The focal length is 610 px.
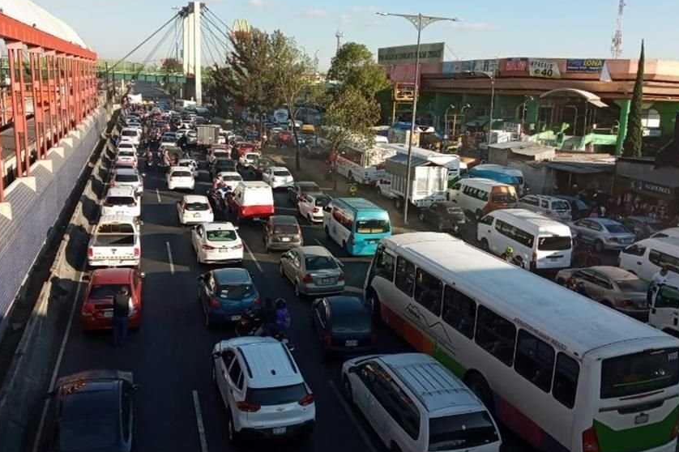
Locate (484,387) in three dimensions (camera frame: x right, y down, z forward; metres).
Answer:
(2.86, 3.20, 12.16)

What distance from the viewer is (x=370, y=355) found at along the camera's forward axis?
1417 cm

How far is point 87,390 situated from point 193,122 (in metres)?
61.7

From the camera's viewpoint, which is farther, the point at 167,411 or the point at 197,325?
the point at 197,325

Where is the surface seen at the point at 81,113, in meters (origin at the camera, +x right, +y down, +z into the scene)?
(-21.70, -9.43, 50.39)

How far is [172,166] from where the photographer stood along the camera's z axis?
3826 cm

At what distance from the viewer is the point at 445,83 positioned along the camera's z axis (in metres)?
70.6

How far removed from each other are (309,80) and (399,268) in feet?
131

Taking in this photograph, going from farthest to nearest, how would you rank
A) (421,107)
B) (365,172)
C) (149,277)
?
(421,107) > (365,172) > (149,277)

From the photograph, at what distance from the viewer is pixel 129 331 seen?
616 inches

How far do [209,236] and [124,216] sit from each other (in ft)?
10.2

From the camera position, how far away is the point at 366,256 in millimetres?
23999

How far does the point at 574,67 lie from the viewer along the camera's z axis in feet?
173

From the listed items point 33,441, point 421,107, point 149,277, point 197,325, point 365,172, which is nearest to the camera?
point 33,441

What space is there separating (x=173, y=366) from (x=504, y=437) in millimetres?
7304

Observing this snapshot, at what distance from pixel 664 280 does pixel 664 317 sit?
1.06m

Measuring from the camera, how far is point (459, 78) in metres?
67.7

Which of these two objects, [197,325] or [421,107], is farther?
[421,107]

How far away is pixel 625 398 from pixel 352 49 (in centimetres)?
6875

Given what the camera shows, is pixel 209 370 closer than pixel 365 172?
Yes

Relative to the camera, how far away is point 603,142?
177 feet

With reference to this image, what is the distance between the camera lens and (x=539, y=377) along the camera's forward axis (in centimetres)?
1057

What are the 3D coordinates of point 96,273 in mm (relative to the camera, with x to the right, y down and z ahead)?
(-6582, 1284, 16354)
